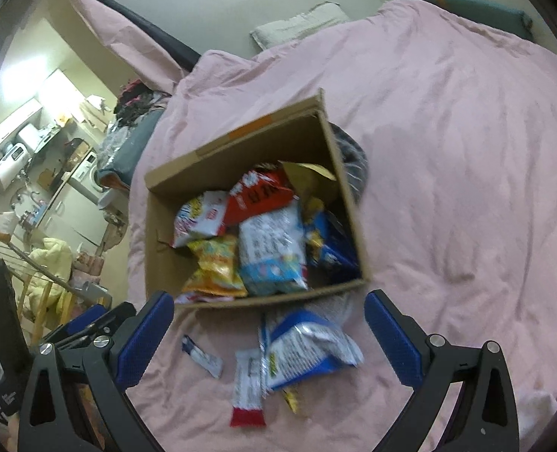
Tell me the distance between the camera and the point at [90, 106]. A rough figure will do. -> 192 centimeters
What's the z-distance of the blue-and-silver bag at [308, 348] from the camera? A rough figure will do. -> 18 centimeters
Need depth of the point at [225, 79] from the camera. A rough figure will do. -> 83 centimeters
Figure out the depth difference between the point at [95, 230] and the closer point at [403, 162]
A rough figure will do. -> 173 centimeters
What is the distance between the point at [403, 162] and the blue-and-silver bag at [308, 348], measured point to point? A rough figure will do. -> 28 centimeters
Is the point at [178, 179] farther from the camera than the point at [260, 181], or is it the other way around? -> The point at [178, 179]
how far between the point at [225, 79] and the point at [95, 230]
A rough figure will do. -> 230 centimeters
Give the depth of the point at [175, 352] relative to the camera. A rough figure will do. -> 30 centimeters
